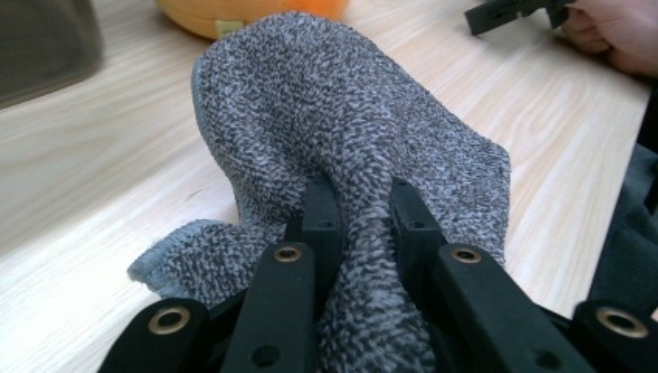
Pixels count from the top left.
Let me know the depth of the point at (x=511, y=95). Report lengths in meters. about 0.266 meters
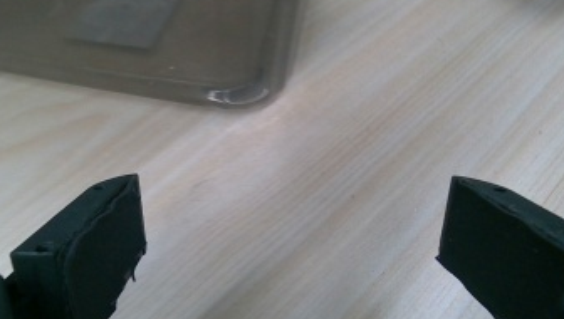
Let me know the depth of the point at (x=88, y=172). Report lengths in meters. about 0.148 meters
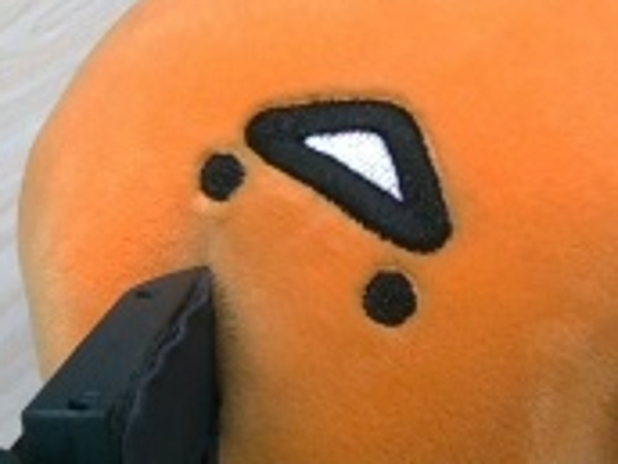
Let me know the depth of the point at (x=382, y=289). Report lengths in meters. about 0.089 meters
